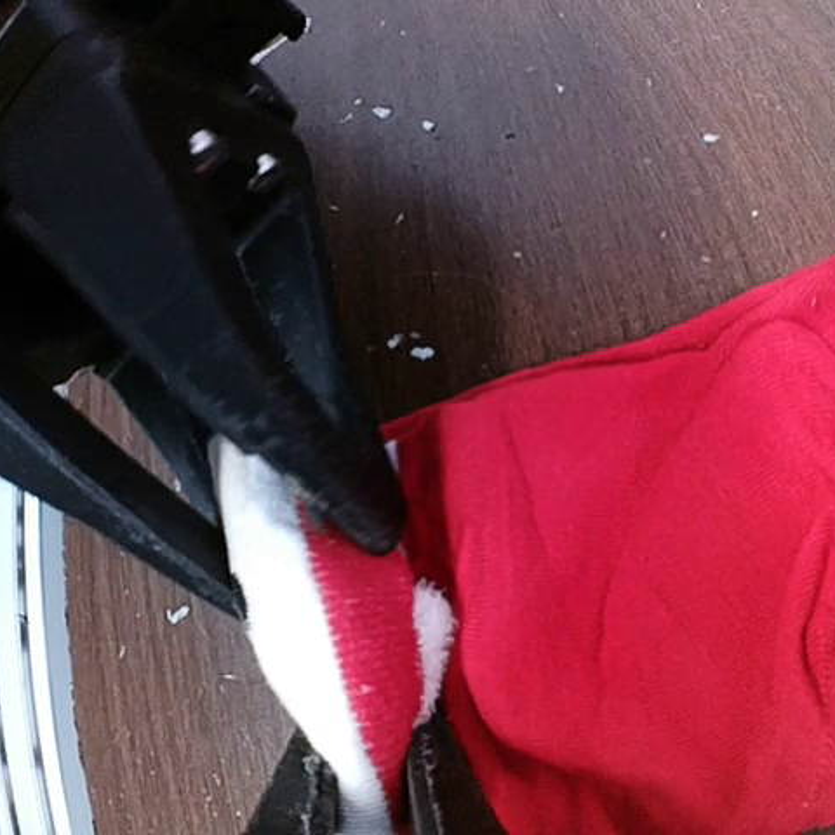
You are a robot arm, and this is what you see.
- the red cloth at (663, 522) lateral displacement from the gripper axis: 1.6 inches to the right
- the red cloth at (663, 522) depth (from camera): 3.0 inches
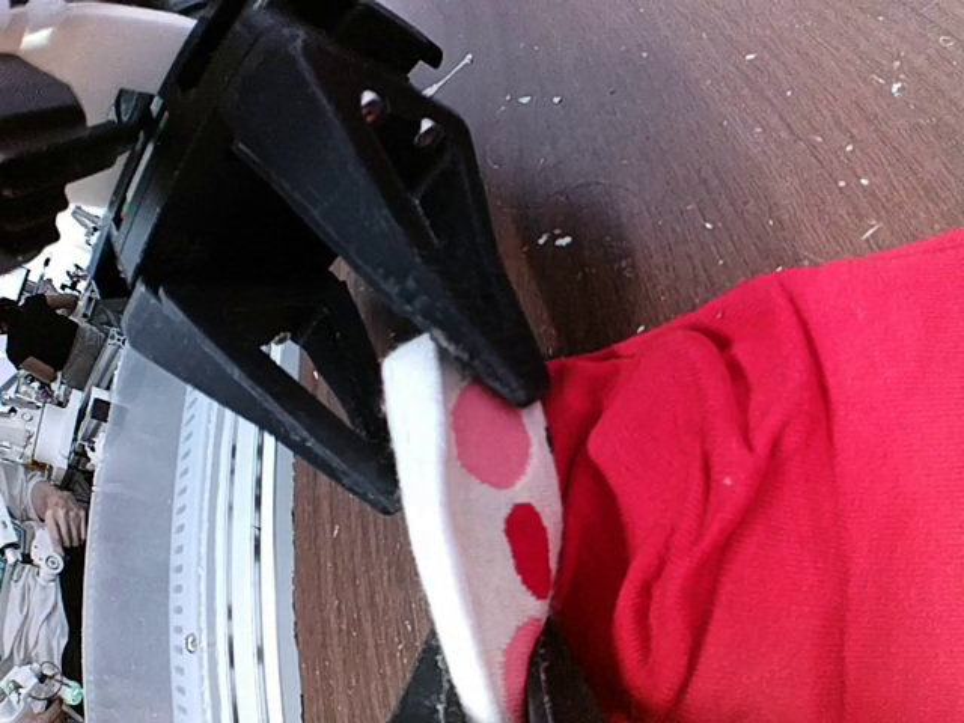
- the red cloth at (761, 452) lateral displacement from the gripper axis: 1.6 inches to the right
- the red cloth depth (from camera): 2.8 inches
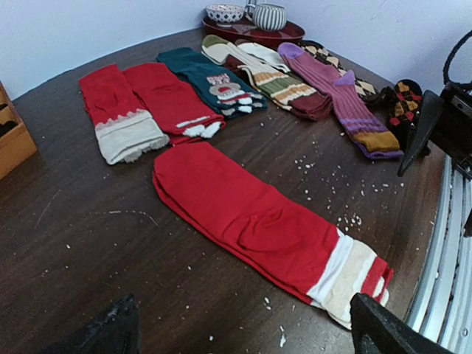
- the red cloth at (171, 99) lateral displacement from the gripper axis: 4.3 inches to the left
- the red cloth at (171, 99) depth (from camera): 13.3 inches
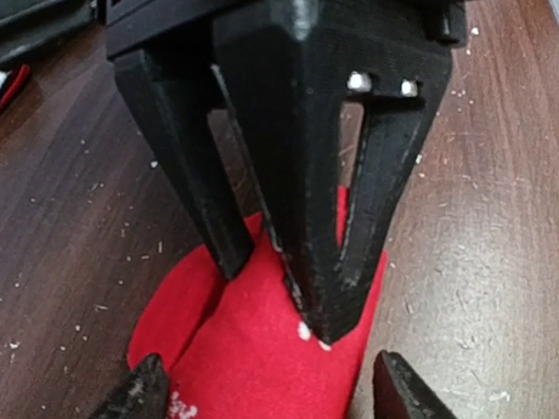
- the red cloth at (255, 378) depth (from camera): 3.2 inches
